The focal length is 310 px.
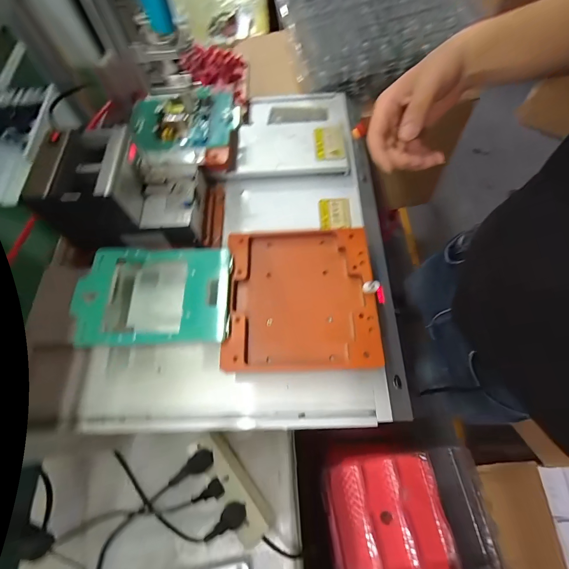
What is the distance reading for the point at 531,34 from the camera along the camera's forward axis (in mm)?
314

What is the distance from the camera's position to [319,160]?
1.812 ft

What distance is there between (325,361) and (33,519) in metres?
0.434

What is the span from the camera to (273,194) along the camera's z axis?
57.6 centimetres

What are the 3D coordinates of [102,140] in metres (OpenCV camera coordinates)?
(-0.265, -0.210, 0.444)

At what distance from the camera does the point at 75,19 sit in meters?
0.345

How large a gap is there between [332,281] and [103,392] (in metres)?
0.355

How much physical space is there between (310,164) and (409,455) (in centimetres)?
72.1

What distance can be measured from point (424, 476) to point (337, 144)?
31.30 inches

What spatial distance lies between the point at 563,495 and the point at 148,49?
1.464 meters

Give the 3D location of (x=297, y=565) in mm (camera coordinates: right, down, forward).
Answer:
(20, 422, 458)

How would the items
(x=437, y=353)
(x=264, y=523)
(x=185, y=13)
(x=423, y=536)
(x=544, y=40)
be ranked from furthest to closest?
(x=185, y=13), (x=423, y=536), (x=437, y=353), (x=264, y=523), (x=544, y=40)

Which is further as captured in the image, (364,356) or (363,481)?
(363,481)

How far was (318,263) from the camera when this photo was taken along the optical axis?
0.441 meters

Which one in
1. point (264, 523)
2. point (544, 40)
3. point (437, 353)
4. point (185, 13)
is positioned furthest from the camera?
point (185, 13)

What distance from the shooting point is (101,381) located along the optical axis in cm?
43.4

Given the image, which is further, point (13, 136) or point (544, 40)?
point (13, 136)

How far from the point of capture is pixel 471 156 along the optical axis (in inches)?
68.14

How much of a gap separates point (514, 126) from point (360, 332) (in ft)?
6.375

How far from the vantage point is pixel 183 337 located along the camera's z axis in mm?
377

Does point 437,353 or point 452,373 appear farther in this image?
point 437,353

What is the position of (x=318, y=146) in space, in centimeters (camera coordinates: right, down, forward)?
(6.2, -25.4, 56.2)

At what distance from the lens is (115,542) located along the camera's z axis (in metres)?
0.482
